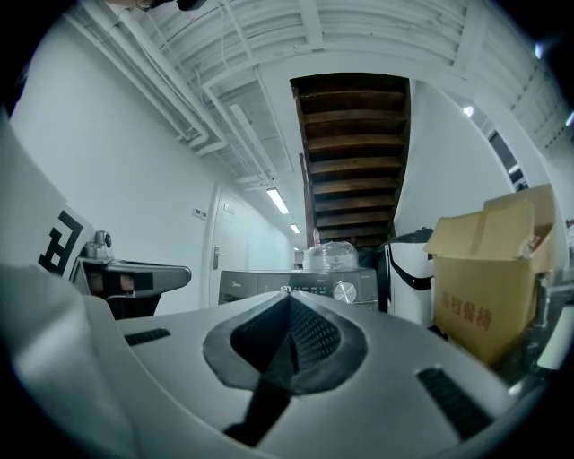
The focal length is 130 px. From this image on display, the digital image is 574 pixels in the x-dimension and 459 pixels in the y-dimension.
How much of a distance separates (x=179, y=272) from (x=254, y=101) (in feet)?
5.956

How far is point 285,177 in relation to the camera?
2475 mm

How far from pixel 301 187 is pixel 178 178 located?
2.186 meters

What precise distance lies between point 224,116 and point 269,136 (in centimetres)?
72.6

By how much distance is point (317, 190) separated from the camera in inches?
65.85

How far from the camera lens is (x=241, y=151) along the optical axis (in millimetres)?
1830

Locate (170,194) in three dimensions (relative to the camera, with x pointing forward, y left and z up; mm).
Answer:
(1157, 1225, 326)

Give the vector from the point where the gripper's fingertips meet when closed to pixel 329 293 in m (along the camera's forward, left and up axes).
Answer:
(0.257, -0.129, -0.144)

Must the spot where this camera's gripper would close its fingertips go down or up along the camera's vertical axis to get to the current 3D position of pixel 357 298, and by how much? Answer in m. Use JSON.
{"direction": "down", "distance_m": 0.153}

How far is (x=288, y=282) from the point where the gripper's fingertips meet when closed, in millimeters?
332

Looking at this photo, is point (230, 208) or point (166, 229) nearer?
point (166, 229)

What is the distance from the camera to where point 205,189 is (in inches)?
65.00

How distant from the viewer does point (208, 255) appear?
1600mm

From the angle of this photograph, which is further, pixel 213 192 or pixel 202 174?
pixel 213 192

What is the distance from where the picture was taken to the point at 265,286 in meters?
0.432

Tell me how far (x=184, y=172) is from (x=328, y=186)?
5.786ft

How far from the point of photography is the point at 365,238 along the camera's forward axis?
2.104m

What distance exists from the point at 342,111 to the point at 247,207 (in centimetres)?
222.2

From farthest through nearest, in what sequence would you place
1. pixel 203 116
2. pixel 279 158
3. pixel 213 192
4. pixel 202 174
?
pixel 279 158 → pixel 213 192 → pixel 202 174 → pixel 203 116

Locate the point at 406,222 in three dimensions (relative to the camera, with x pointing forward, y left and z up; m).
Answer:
(1.527, -1.639, 0.045)

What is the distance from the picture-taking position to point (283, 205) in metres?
3.088

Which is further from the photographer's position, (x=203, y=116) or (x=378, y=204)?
(x=378, y=204)

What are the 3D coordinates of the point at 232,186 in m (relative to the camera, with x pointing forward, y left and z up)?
(2.238, 0.958, 0.700)

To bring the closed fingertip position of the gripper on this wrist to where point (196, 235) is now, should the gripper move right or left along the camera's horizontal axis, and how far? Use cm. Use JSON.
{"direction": "left", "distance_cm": 109.2}

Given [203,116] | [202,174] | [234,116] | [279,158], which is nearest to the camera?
[203,116]

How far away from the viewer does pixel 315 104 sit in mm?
1101

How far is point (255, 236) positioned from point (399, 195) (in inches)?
104.84
